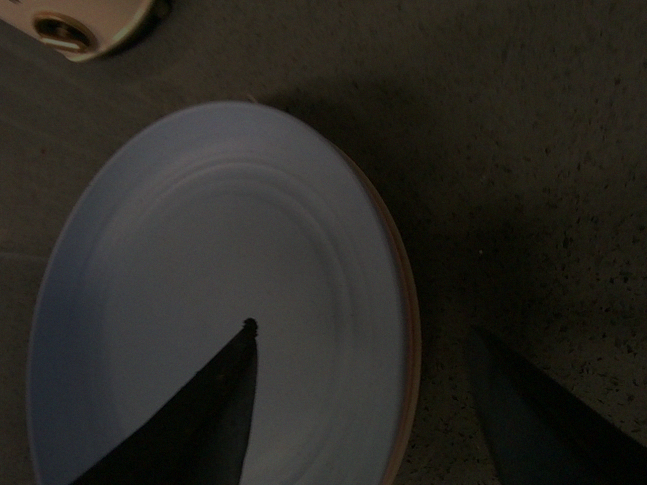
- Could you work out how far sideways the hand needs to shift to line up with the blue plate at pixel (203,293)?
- I'd say 0.071m to the left.
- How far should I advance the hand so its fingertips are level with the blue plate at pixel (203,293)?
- Looks like 0.094m.
